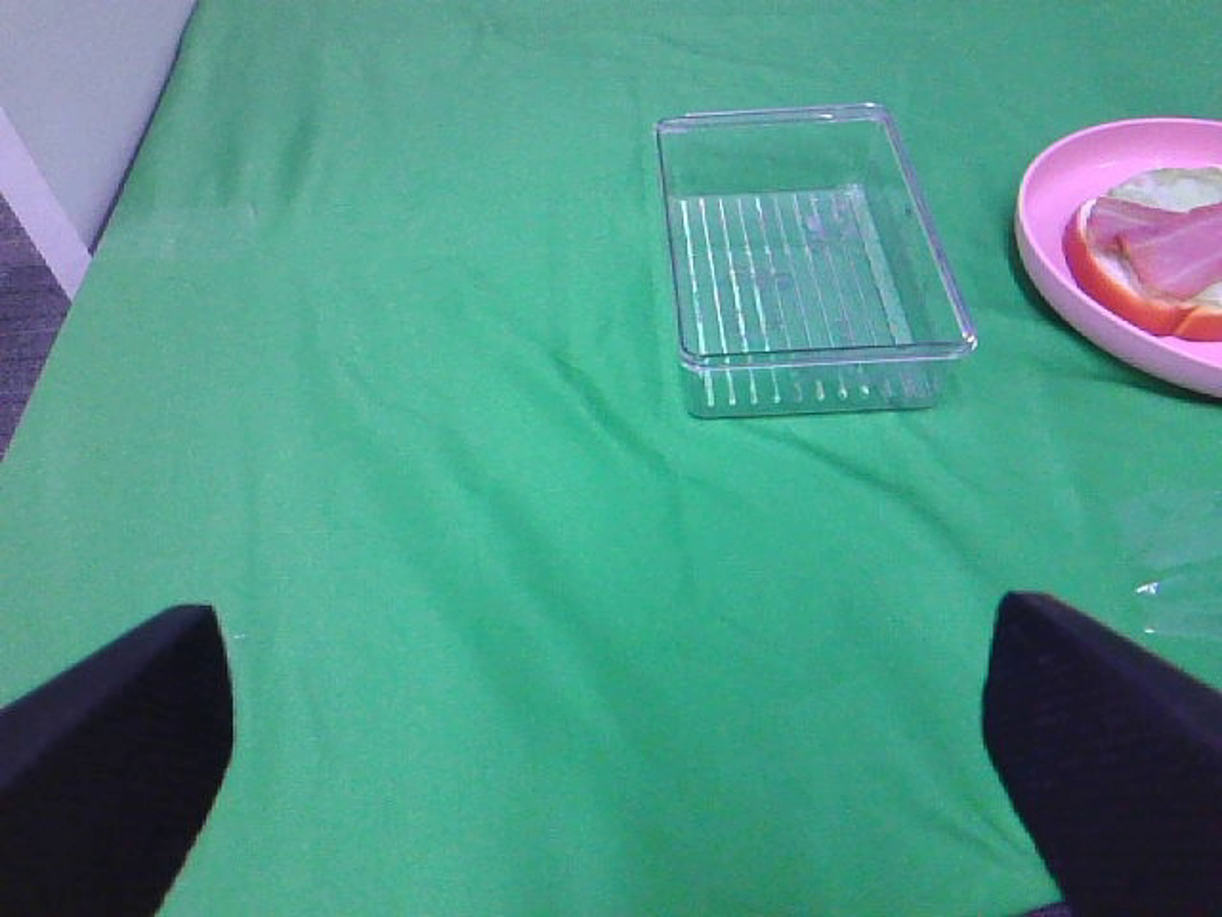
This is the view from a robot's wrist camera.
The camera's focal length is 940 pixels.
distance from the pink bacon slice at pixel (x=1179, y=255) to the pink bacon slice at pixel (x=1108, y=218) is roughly 4.1 cm
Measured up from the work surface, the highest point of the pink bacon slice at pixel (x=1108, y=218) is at 3.1 cm.
